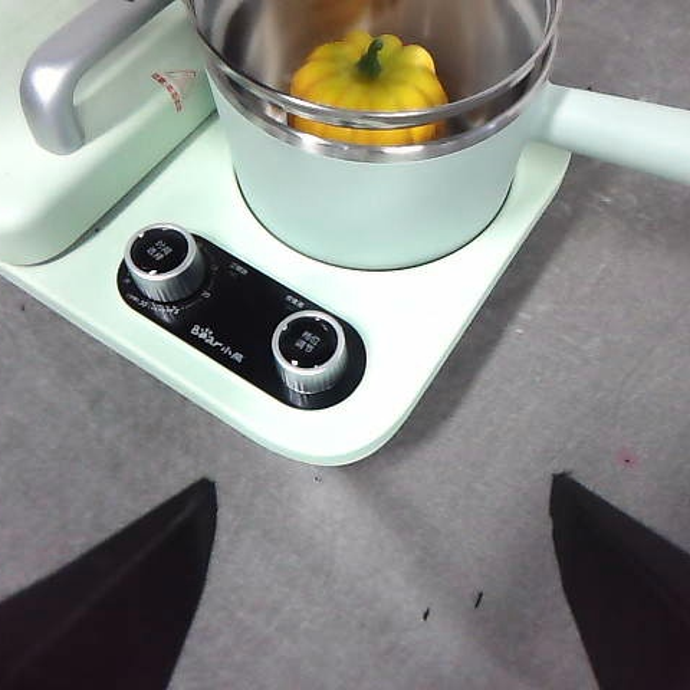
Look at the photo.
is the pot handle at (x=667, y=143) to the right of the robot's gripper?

Yep.

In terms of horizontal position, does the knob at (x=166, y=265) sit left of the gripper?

Yep.

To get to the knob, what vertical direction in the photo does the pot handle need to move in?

Down.

